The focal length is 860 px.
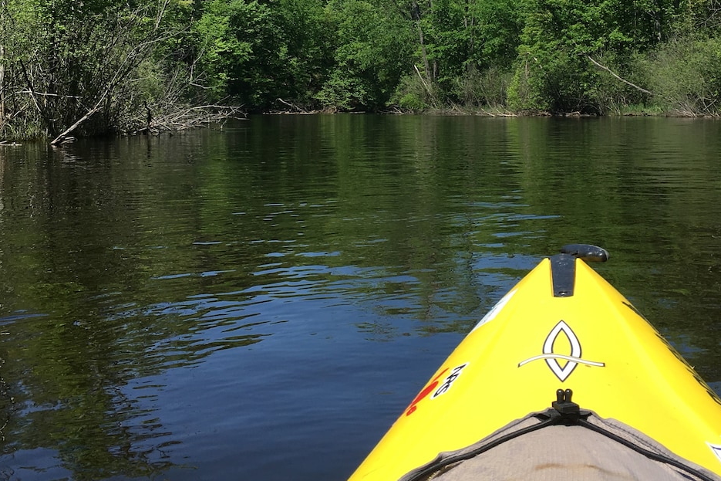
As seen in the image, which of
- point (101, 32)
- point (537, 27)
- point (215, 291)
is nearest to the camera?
point (215, 291)

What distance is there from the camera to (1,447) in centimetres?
447

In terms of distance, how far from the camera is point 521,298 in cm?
386

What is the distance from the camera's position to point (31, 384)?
212 inches

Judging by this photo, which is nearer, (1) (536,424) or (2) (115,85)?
(1) (536,424)

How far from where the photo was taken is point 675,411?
2.94 m

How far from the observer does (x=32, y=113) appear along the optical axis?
25327 millimetres

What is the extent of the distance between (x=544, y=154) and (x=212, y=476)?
1872cm

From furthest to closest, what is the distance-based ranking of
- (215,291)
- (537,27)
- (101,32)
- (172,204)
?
1. (537,27)
2. (101,32)
3. (172,204)
4. (215,291)

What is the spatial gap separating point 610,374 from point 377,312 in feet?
12.7

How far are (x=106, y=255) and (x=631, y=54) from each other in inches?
1805

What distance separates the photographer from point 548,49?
172 ft

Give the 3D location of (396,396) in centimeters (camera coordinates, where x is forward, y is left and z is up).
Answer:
(506, -21, -91)

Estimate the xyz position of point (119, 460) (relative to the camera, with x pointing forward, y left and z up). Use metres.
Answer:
(4.31, 1.18, -1.08)

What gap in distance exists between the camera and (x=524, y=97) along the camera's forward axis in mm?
52969

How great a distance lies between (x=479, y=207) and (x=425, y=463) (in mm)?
10007

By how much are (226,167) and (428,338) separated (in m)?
14.2

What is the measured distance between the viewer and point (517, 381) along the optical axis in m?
3.11

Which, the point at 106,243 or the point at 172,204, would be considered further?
the point at 172,204

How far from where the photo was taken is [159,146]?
2668 centimetres

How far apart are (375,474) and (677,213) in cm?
952

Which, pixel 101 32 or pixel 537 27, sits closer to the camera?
pixel 101 32

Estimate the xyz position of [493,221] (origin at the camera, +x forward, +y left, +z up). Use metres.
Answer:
(11.13, -1.73, 0.25)
